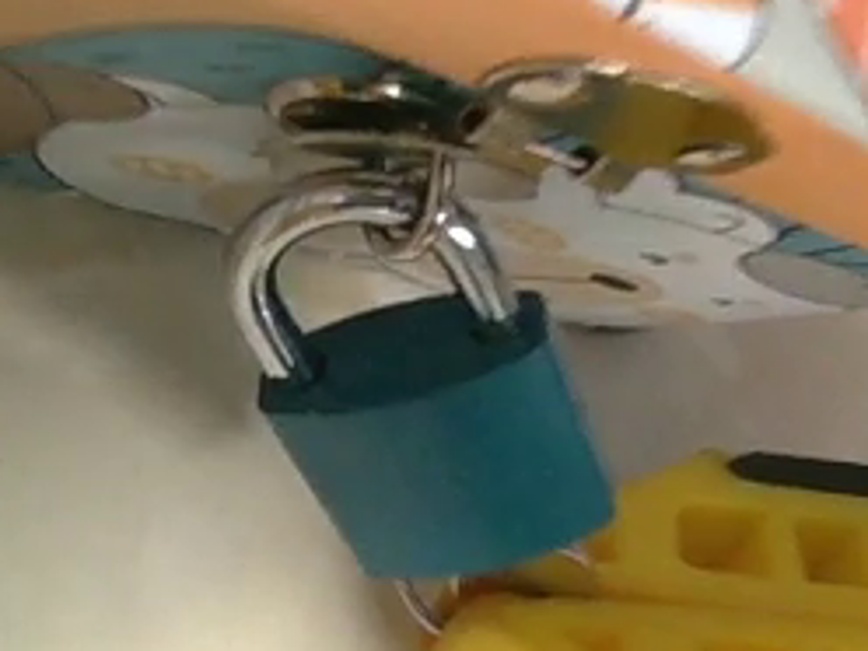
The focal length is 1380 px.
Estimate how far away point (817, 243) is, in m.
0.120
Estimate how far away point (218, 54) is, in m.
0.083
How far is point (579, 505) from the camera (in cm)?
12.0
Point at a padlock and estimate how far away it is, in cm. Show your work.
Position in the image: (428, 414)
Edge pixels: (272, 424), (547, 321)
Apparent size = √((547 - 272)² + (424 - 321)²) = 294 px
True size ≈ 2.4 cm
Depth = focal length · true size / apparent size = 1380 · 2.4 / 294 = 11.3 cm
